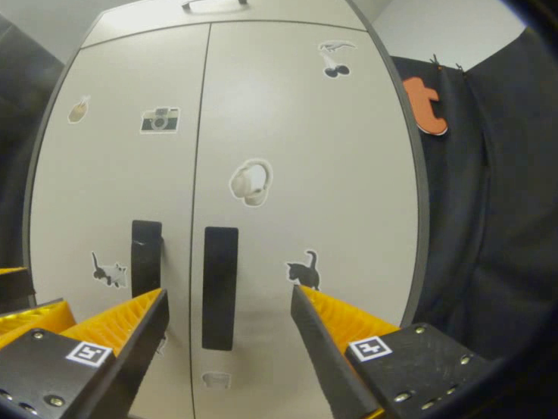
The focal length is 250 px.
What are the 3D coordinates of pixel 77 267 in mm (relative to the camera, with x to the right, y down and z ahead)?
(-248, 94, 221)

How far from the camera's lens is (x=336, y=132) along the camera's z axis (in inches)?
10.26

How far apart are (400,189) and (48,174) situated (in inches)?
18.25

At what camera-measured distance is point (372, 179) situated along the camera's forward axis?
259mm

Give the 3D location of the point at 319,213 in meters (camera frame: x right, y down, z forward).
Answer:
(0.043, 0.005, 0.251)

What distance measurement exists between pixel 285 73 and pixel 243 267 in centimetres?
26.9

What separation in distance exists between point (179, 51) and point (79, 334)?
382 millimetres

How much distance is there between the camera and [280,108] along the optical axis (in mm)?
259

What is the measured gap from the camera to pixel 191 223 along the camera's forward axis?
0.793 ft

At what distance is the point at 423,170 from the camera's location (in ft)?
0.868

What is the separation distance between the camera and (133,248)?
20.0cm

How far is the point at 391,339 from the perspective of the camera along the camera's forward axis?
0.084m

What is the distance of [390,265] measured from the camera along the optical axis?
253 millimetres

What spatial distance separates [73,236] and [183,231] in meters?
0.156

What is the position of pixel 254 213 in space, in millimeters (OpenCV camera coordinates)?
(-25, 5, 247)

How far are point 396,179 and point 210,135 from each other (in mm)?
223

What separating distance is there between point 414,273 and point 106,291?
374mm

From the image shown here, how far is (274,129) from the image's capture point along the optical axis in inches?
10.08
